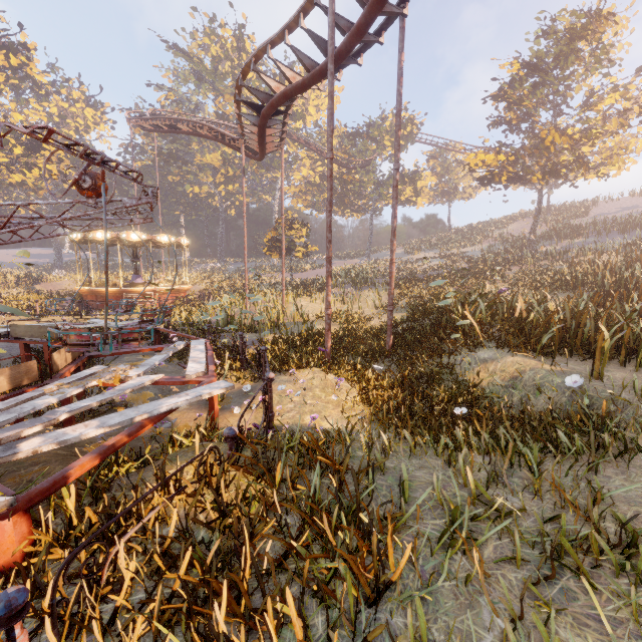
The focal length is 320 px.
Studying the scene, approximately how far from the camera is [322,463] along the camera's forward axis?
11.5 feet

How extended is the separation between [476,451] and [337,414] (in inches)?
135

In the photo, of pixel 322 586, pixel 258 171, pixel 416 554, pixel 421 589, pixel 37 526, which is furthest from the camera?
pixel 258 171

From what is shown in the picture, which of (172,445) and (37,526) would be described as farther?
(172,445)

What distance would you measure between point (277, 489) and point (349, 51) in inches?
422

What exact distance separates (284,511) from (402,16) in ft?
37.4

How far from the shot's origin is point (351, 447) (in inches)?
156

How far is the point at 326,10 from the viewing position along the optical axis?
8219mm

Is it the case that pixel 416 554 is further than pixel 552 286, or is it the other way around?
pixel 552 286

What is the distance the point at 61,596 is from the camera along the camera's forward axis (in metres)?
2.21

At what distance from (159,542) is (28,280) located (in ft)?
146

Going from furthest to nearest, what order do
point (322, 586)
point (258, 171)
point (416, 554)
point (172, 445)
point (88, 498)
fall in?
point (258, 171), point (172, 445), point (88, 498), point (416, 554), point (322, 586)

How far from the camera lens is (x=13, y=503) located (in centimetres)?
249

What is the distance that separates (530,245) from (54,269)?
77421mm

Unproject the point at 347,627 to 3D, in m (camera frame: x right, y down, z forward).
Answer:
(0.15, 1.76, 1.84)

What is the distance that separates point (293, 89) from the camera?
10617 millimetres

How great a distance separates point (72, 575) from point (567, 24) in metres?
32.4

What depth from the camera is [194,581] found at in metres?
2.13

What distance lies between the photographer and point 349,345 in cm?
1196

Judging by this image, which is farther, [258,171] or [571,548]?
[258,171]

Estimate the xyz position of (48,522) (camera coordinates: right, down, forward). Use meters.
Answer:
(-2.56, 1.89, 3.02)

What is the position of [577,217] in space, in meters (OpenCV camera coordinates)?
(32.66, -13.23, 40.91)

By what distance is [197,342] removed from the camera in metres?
7.89
